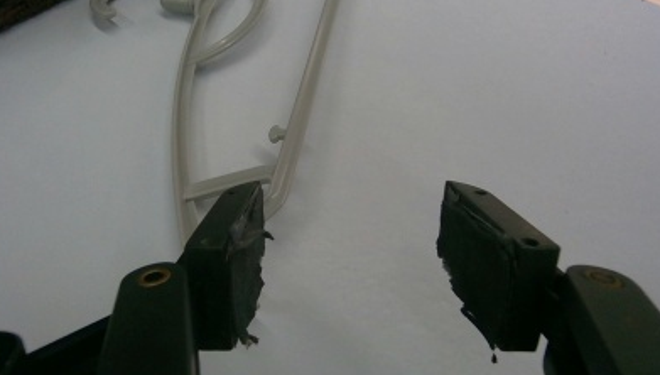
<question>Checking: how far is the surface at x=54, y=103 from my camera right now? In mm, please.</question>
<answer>about 234 millimetres</answer>
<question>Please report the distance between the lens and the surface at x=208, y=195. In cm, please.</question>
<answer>about 20.6 centimetres</answer>
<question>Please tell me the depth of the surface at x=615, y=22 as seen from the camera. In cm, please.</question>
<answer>about 30.7 centimetres</answer>
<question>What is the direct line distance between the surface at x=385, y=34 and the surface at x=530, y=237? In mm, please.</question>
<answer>about 251 millimetres</answer>
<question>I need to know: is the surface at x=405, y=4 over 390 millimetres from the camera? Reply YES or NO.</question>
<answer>NO</answer>
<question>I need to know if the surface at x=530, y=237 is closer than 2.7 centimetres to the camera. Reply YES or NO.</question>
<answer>NO</answer>
